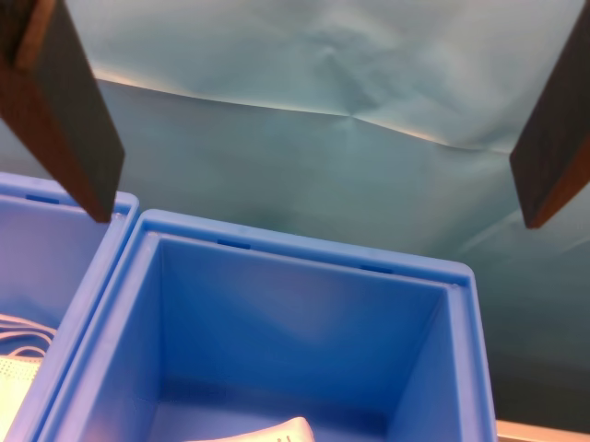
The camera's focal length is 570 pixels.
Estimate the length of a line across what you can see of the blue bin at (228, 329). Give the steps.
Actual span ≈ 15.7 cm
Edges: (88, 325), (480, 325)
Span in the image = 480 − 88 = 392 px
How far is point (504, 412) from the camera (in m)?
0.598
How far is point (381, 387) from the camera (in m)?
0.315
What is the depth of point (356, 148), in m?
0.399
